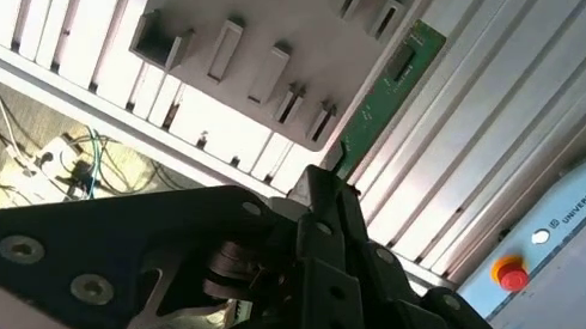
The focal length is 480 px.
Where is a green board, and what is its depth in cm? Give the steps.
Pixel: (415, 54)
Opposite edges: (336, 171), (432, 29)
Size in the image = √((432 - 336)² + (171 - 29)²) = 171 px
Physical size ≈ 5.7 cm
Distance from the camera = focal length × physical size / size in the image = 480 × 5.7 / 171 = 16.0 cm
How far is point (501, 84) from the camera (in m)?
0.449
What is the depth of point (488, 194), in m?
0.506
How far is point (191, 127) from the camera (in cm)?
48.7
